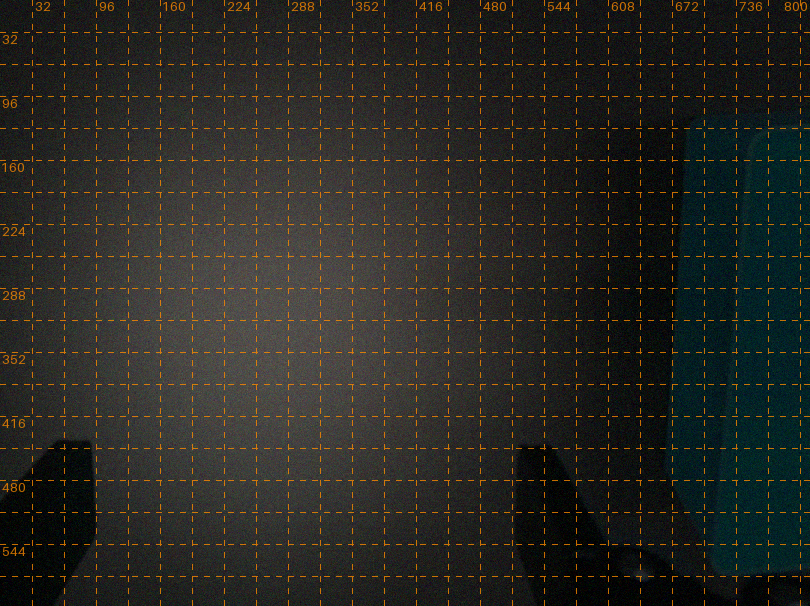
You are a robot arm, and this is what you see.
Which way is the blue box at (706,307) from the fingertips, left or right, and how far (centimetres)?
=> 25.4 centimeters right
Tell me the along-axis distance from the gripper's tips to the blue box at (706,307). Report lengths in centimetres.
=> ~33.0 centimeters
